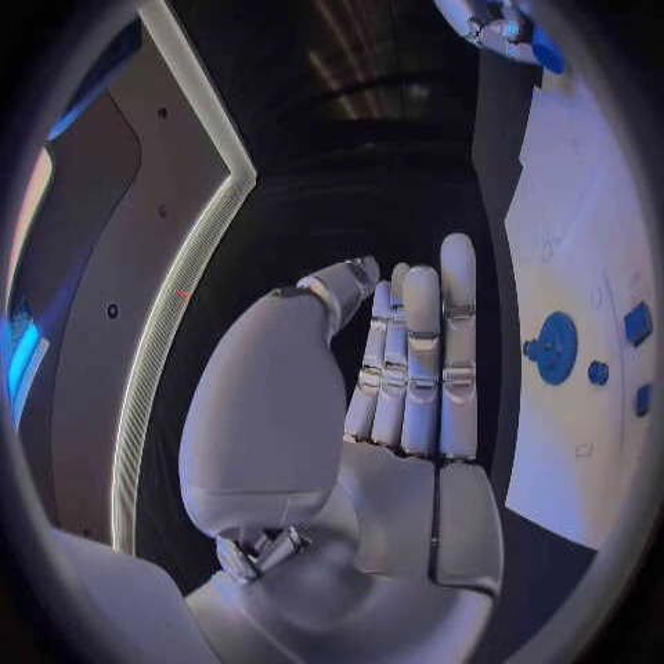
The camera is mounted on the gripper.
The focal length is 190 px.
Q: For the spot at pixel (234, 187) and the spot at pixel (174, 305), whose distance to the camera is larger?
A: the spot at pixel (234, 187)
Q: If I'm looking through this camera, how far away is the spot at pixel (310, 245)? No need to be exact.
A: ~33 inches
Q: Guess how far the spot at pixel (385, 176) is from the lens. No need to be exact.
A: ~32 inches
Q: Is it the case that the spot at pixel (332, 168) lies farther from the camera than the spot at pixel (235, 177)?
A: nope
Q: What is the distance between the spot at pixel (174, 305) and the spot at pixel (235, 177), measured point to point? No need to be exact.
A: ~36 inches
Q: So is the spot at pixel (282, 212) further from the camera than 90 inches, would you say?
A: nope
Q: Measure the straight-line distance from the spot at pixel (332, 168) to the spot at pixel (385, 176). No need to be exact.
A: ~14 inches
